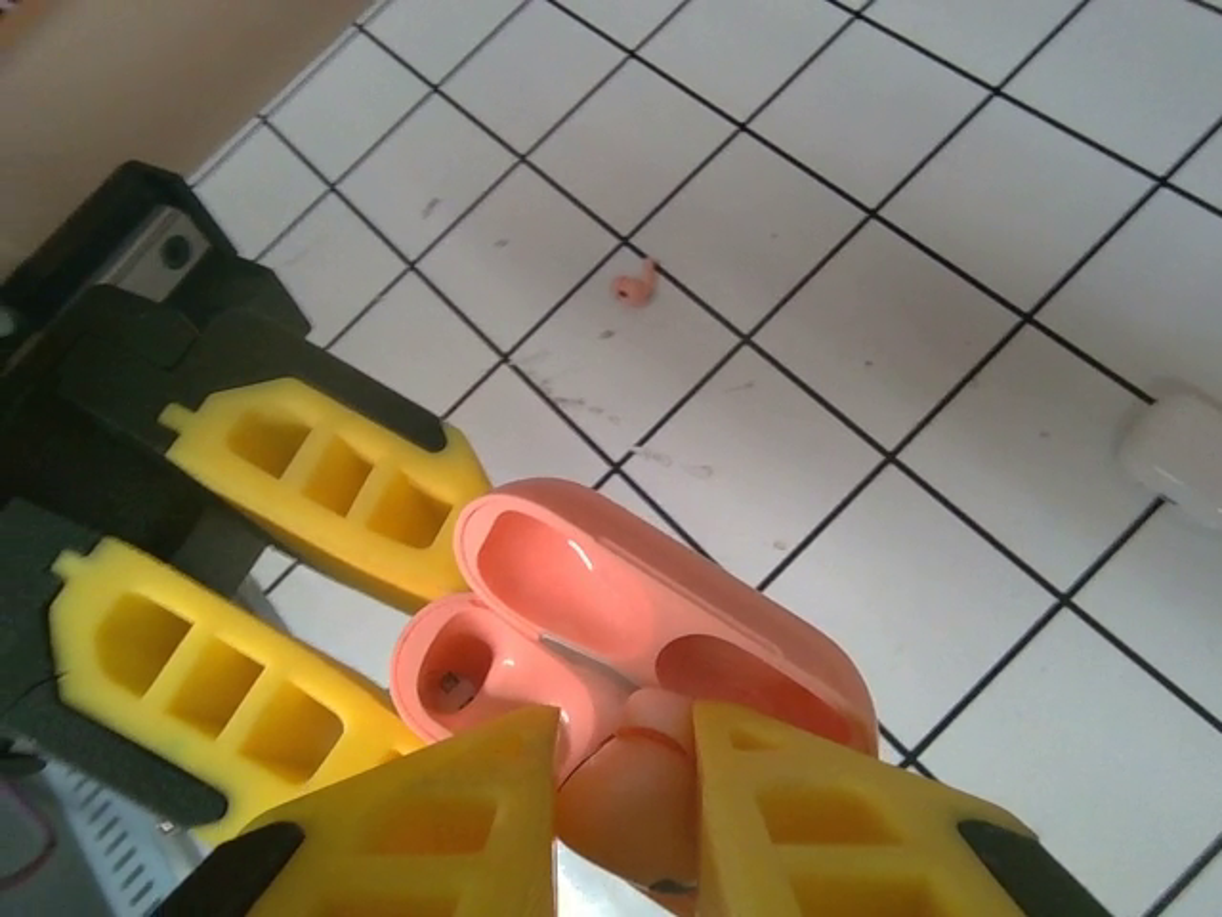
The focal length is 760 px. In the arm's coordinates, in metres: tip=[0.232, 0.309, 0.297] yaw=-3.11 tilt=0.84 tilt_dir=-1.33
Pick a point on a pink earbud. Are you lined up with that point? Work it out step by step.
Pink earbud: pixel (634, 812)
Spot straight below the gripper: (631, 744)
Error right in the image ≈ 0.001 m
Error up in the image ≈ -0.007 m
Image right, in the arm's axes = (cos(yaw), sin(yaw)) = (cos(-3.11), sin(-3.11)) = (-1.000, -0.032)
Image up, in the arm's axes = (-sin(yaw), cos(yaw)) = (0.032, -1.000)
Move = error right × image right + error up × image up = 0.001 × (-1.000, -0.032) + (-0.007) × (0.032, -1.000) = (-0.001, 0.007) m
Goal = tip + move = (0.232, 0.309) + (-0.001, 0.007) = (0.231, 0.316) m
Distance to move = √((-0.001)² + 0.007²) = 0.007 m
Lined up (within 0.02 m)? 0.007 < 0.02, so yes
